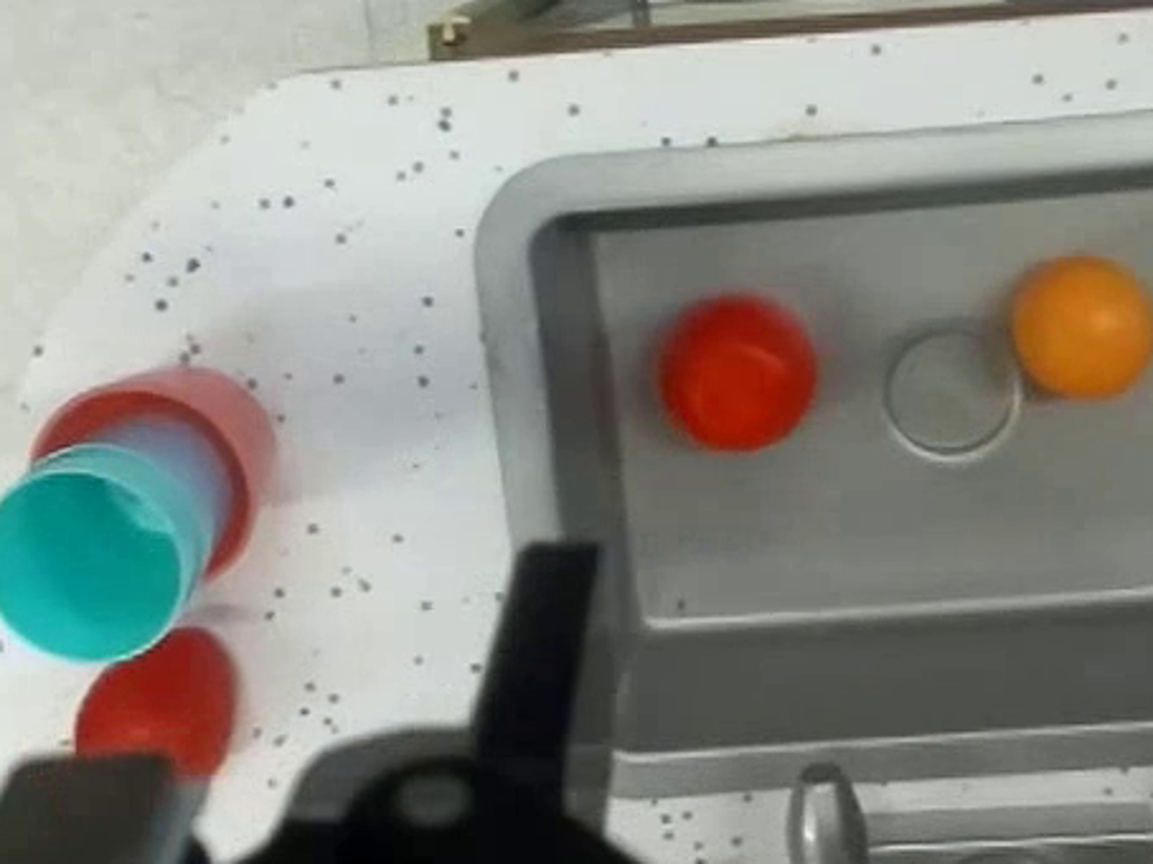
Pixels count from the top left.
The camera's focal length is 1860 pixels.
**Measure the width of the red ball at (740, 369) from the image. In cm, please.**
about 4.7 cm

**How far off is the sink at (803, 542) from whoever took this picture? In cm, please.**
about 57.8 cm

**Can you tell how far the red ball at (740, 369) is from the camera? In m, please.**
about 0.535 m

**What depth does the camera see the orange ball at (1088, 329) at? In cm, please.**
about 53.0 cm

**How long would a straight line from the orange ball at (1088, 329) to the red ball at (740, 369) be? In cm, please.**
about 10.0 cm

